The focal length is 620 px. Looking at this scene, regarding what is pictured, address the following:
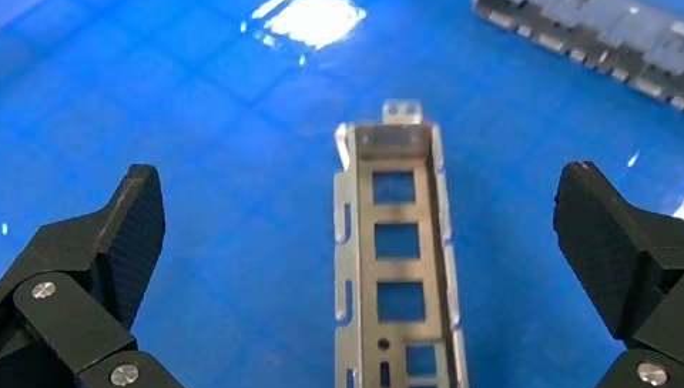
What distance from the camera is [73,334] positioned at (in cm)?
9.4

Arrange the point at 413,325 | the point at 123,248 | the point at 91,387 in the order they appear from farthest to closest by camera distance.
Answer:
the point at 413,325 > the point at 123,248 > the point at 91,387

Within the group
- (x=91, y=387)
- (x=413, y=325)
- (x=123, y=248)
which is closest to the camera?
(x=91, y=387)

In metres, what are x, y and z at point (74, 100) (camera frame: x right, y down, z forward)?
(-0.110, -0.039, 0.250)

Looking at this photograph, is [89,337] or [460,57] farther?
[460,57]

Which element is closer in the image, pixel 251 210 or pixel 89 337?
pixel 89 337

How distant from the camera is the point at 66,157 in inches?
9.27

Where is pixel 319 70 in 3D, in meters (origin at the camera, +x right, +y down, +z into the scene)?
(-0.010, -0.052, 0.259)

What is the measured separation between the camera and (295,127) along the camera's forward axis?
243 millimetres

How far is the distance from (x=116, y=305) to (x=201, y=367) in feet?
0.26

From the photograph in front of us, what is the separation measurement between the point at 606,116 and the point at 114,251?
0.20 metres

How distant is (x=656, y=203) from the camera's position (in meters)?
0.23

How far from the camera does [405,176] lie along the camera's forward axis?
0.740ft

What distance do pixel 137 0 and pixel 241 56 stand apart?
0.210ft

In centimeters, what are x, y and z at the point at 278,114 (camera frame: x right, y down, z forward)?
(-2.6, -3.2, 24.6)

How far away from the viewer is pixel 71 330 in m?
0.10

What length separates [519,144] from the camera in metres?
0.24

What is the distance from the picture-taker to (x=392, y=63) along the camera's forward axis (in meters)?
0.26

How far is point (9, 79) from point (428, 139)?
0.585 feet

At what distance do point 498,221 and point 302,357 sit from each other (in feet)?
0.27

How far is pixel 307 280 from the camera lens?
0.21m

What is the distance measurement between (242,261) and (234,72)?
3.44 inches

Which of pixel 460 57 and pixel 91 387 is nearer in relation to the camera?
pixel 91 387
